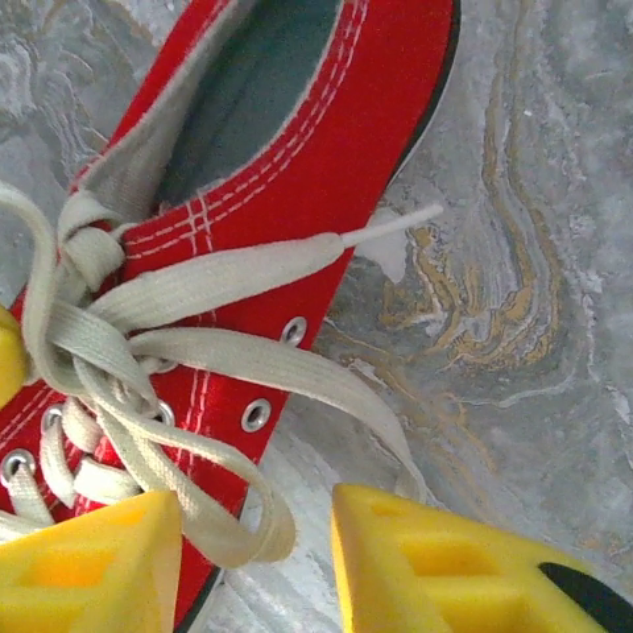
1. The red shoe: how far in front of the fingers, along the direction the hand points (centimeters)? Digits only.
3.3
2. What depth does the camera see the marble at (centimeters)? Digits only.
14.1
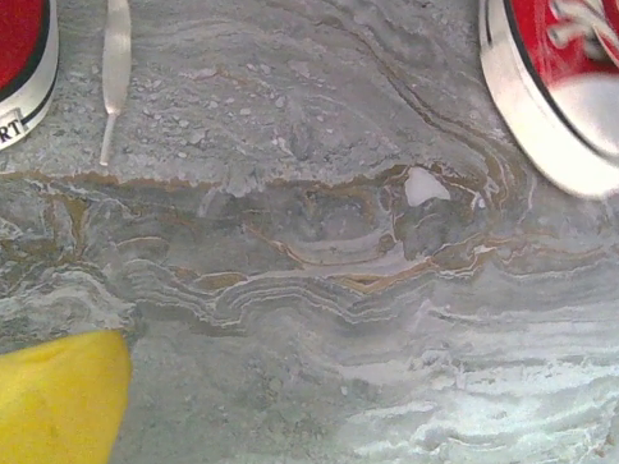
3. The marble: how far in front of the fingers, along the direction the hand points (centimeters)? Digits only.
8.3
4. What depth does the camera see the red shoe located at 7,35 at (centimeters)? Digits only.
14.5
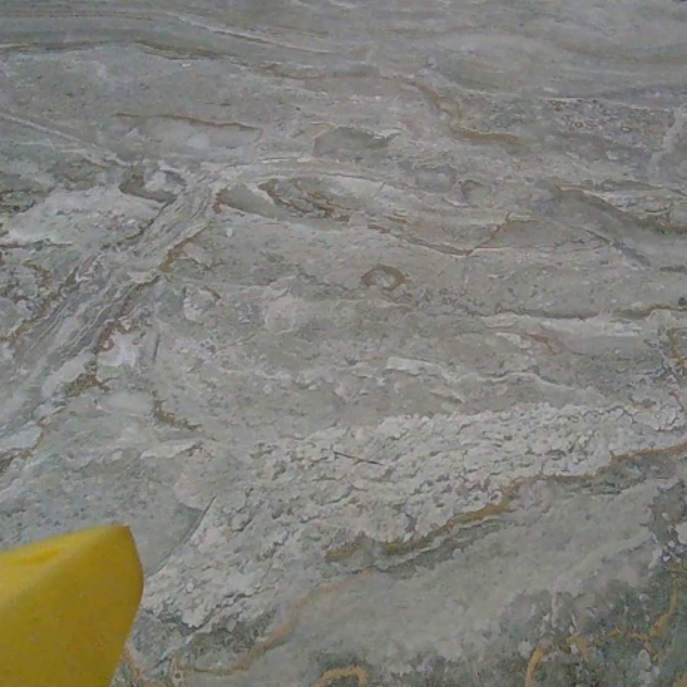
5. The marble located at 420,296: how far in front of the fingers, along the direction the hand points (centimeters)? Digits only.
11.4
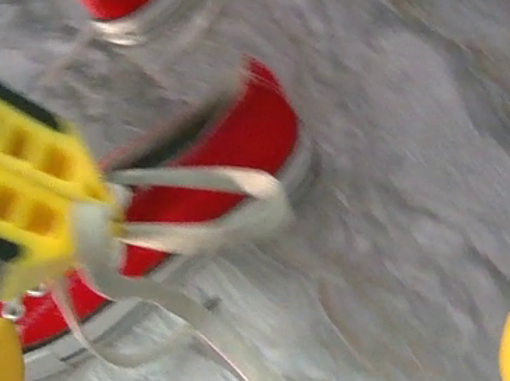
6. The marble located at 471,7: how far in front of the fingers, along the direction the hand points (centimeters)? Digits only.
28.1
